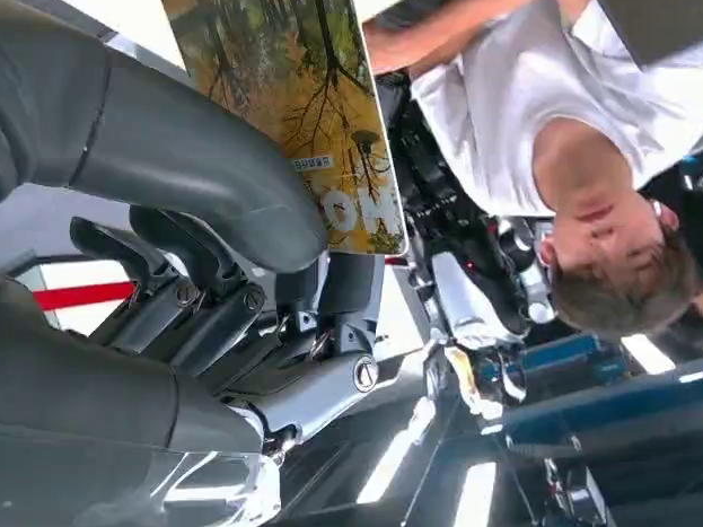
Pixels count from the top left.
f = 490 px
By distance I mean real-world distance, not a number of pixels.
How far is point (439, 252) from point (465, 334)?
About 0.37 metres.
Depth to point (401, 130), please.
About 2.12 metres.
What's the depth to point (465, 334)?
About 2.06 metres.
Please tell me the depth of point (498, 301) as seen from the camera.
About 1.97 metres.
